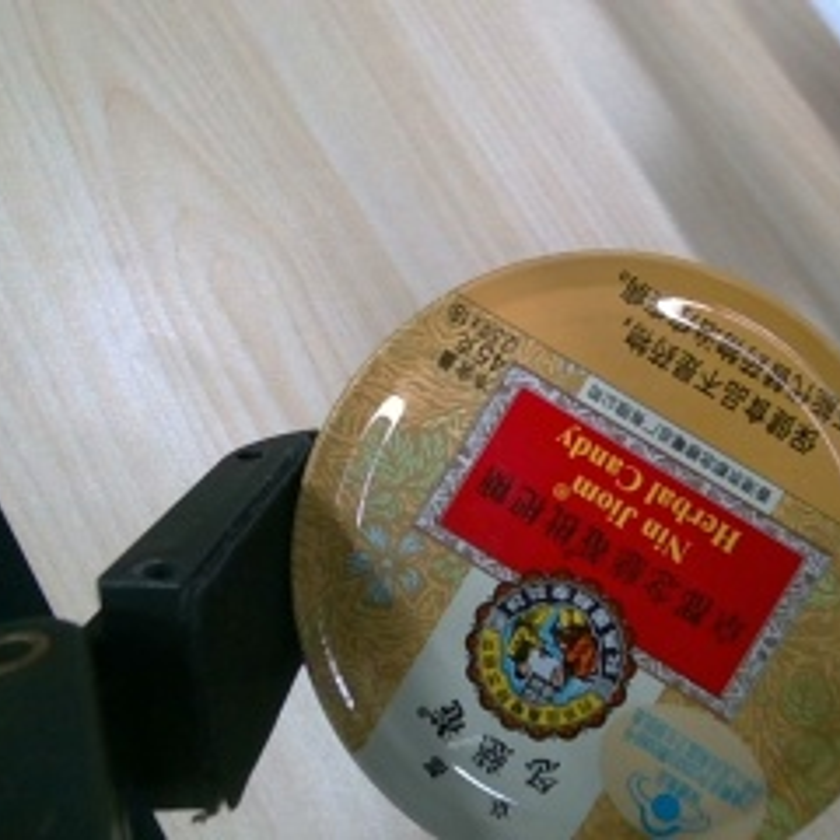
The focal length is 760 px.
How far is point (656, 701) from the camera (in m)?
0.078
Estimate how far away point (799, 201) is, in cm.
17.8
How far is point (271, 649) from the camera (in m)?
0.079
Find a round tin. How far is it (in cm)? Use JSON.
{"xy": [607, 568], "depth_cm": 7.9}
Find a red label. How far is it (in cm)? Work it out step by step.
Position in the image: (565, 505)
Endpoints: (480, 453), (760, 626)
Apparent size = sqrt((760 - 480)^2 + (626 - 453)^2) = 329 px
True size ≈ 3.4 cm
Depth = focal length * true size / apparent size = 760 * 3.4 / 329 = 7.9 cm
